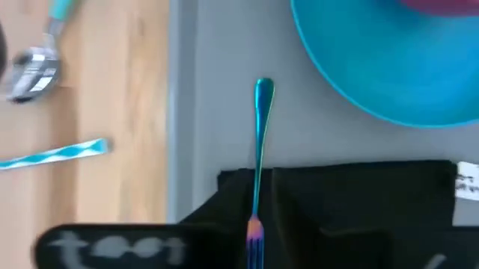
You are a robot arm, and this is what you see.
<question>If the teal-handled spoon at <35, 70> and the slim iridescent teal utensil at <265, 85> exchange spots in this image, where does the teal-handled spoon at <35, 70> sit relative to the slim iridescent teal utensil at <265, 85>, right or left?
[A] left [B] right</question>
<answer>B</answer>
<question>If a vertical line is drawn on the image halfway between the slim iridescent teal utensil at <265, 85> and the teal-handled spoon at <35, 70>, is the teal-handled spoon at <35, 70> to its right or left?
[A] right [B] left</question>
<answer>B</answer>
